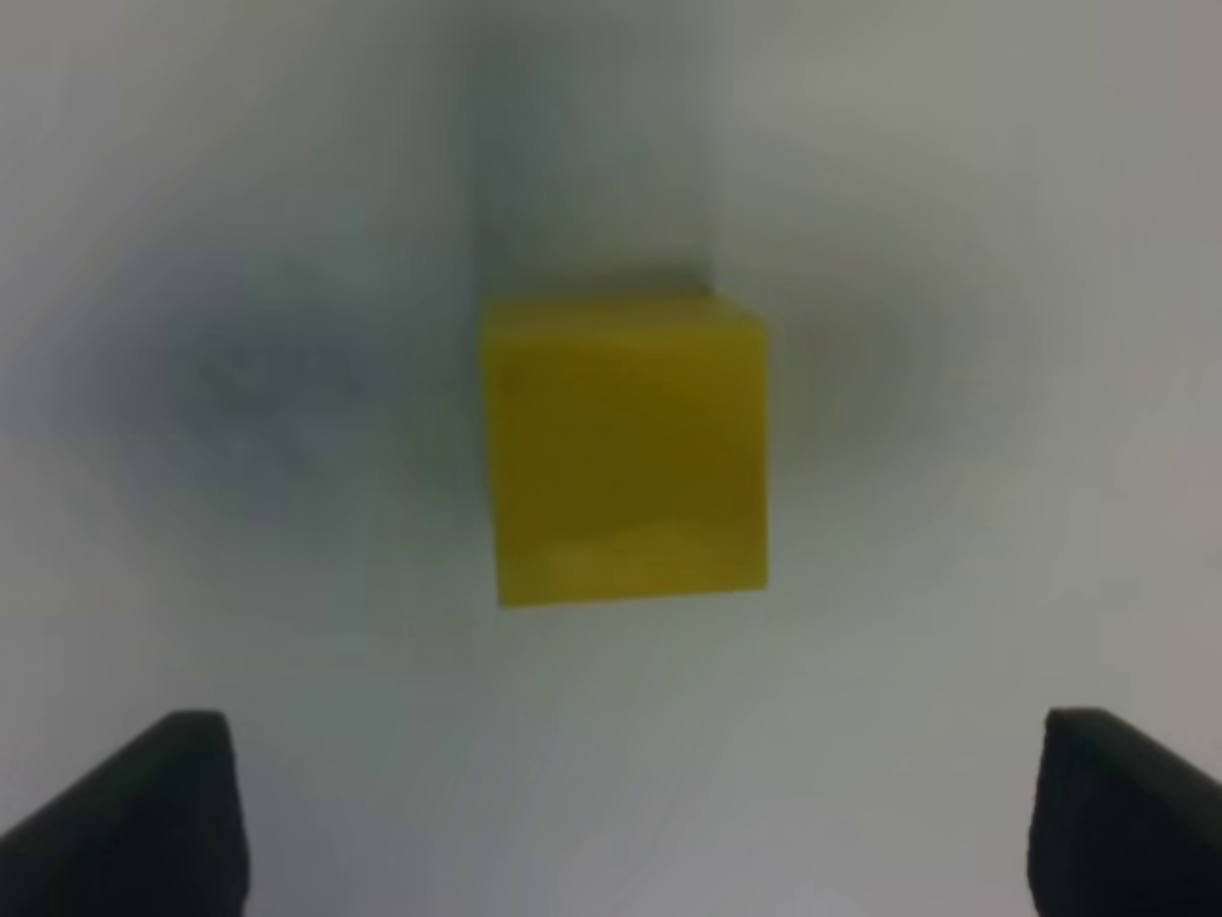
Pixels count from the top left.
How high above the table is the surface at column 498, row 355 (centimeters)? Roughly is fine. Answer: 4
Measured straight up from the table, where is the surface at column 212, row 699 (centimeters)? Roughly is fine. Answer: 0
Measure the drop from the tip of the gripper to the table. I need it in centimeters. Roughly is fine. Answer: 9
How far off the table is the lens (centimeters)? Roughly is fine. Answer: 20
